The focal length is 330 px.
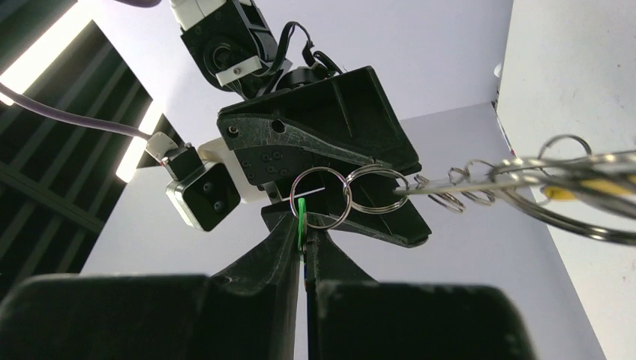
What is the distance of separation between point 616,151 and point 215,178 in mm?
465

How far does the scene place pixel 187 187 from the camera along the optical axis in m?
0.222

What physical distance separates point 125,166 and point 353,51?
6.733ft

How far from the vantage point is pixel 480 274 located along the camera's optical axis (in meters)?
0.653

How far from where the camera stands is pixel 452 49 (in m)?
0.768

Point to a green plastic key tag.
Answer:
(301, 214)

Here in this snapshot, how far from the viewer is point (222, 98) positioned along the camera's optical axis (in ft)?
3.180

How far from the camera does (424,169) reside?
0.828 metres

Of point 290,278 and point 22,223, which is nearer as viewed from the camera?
point 290,278

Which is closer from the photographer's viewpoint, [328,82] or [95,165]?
[328,82]

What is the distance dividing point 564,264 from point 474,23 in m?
0.537

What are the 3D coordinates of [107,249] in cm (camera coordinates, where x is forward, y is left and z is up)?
(96.1, 62.4, -19.5)

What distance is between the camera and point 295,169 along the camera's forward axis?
0.756 feet

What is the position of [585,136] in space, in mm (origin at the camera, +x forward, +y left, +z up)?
(446, -375, 67)

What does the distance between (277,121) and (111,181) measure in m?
2.642

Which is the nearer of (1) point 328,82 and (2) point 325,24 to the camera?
(1) point 328,82

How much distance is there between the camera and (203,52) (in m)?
0.265

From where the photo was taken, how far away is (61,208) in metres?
2.046
